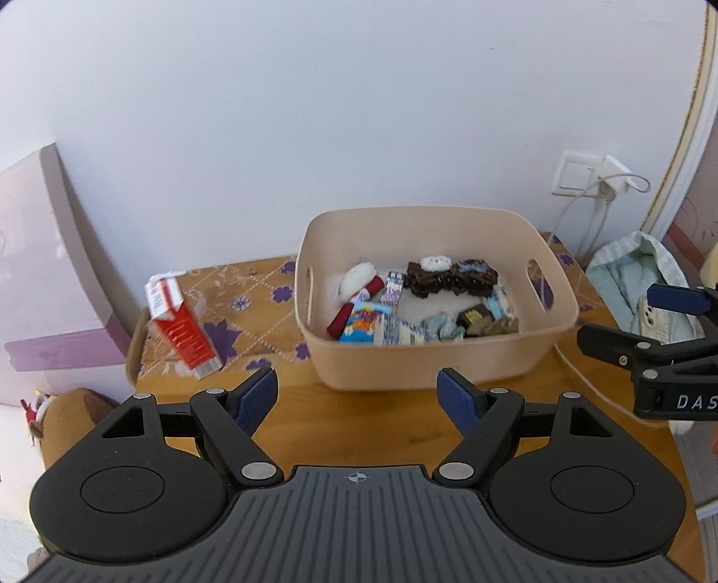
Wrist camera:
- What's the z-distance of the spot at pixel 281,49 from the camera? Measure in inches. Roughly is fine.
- Approx. 12 inches
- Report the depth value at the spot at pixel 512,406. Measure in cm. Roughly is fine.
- Approx. 9 centimetres
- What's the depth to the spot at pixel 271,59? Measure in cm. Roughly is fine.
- Approx. 31 centimetres
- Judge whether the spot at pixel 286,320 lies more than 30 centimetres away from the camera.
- Yes
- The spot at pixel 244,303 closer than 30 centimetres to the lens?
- No
